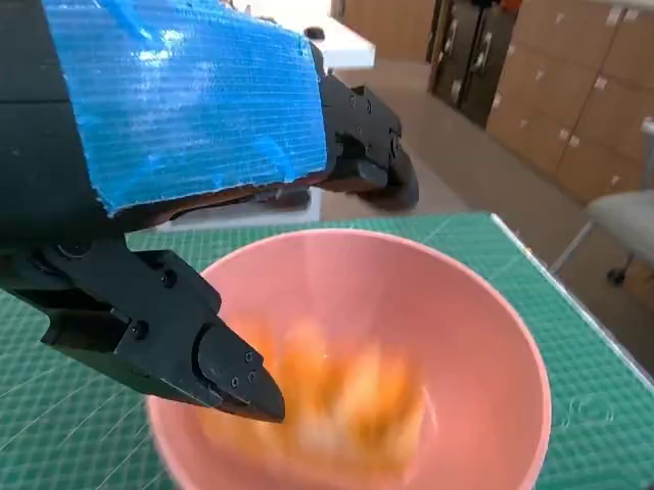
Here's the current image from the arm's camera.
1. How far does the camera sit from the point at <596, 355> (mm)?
321
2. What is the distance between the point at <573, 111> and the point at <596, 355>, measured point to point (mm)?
2058
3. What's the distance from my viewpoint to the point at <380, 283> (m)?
0.290
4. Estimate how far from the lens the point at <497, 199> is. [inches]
78.3
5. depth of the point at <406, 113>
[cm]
296.6
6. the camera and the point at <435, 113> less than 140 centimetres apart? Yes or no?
no
